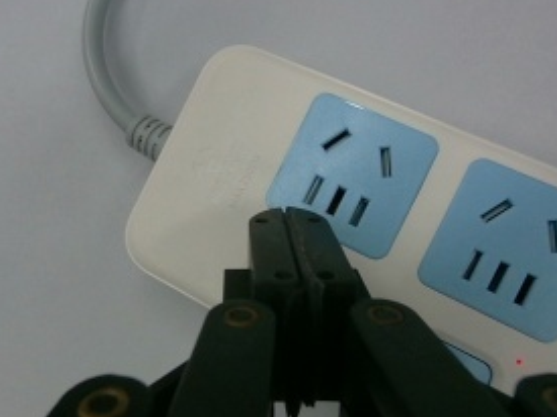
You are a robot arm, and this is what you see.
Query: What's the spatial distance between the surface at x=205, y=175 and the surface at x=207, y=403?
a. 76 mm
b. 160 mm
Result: a.
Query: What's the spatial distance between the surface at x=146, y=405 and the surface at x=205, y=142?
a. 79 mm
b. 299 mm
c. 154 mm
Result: a.
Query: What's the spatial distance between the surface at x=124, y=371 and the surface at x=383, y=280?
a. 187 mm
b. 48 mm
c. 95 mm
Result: c.
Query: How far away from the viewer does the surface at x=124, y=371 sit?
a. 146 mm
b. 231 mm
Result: a.
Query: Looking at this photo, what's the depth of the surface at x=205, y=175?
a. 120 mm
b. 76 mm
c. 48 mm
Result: a.
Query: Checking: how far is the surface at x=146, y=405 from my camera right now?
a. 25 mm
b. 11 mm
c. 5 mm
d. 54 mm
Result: d.
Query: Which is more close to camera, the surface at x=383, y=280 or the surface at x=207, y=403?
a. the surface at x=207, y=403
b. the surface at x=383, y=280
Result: a.
